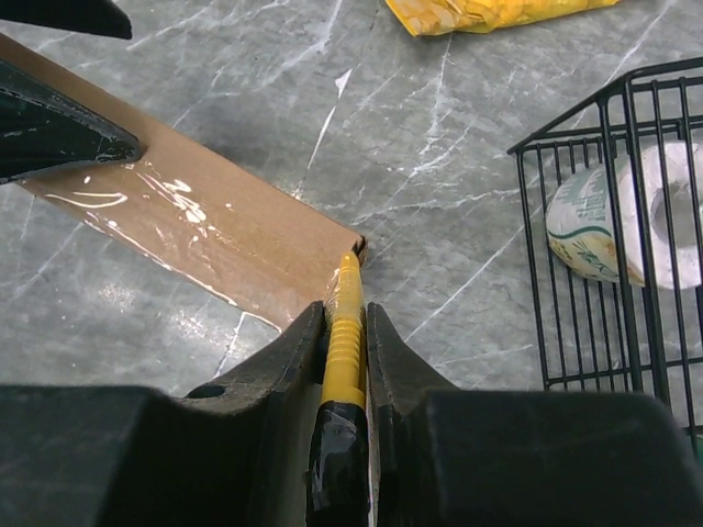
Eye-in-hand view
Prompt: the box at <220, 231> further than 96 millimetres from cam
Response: Yes.

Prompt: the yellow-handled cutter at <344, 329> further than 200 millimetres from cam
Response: No.

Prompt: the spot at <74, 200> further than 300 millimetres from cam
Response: No.

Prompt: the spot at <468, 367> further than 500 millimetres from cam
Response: No.

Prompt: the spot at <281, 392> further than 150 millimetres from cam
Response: No.

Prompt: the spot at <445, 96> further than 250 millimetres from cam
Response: Yes.

